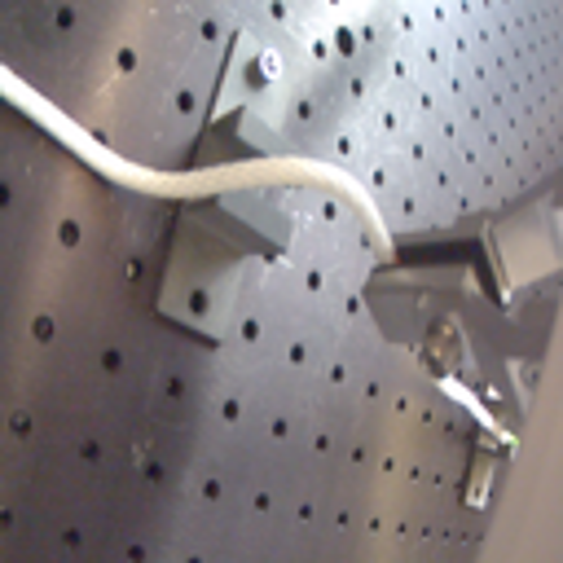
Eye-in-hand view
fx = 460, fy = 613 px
Is the spot seen at (x=222, y=244) at a shallower depth than the spot at pixel (x=354, y=402)? Answer yes or no.
Answer: Yes.
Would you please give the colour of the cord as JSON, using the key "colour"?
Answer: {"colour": "white"}
Is it the spot at pixel (x=261, y=230) or the spot at pixel (x=459, y=32) that's closer to the camera?
Answer: spot at pixel (x=261, y=230)
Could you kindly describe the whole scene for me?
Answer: A metal surface covered in rows of small dark holes fills most of the view. A pale cord runs across it from the left, passing over a grey bracket-like piece and ending at a grey block-shaped fixture on the right. Below that fixture there are some shiny metal parts, and a blurry beige shape fills the lower right corner.
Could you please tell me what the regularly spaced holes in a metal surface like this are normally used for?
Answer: Bolting down parts or fixtures.
How far does the camera sit from the spot at pixel (x=120, y=54), in cm? Just the number.
Answer: 15.5
